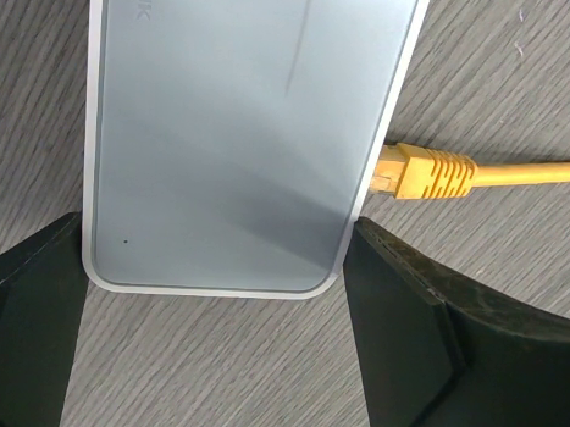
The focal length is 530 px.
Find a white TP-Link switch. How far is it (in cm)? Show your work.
Pixel: (255, 73)
Endpoints: (89, 75), (401, 88)
Apparent size = sqrt((401 - 89)^2 + (88 - 75)^2) = 312 px
Actual size ≈ 6.8 cm
Distance from the camera = focal length * actual size / apparent size = 530 * 6.8 / 312 = 11.6 cm
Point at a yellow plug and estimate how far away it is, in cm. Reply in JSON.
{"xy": [427, 172], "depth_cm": 13.9}
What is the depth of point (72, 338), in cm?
12.8
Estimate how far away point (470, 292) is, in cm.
8.8
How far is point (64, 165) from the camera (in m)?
0.144
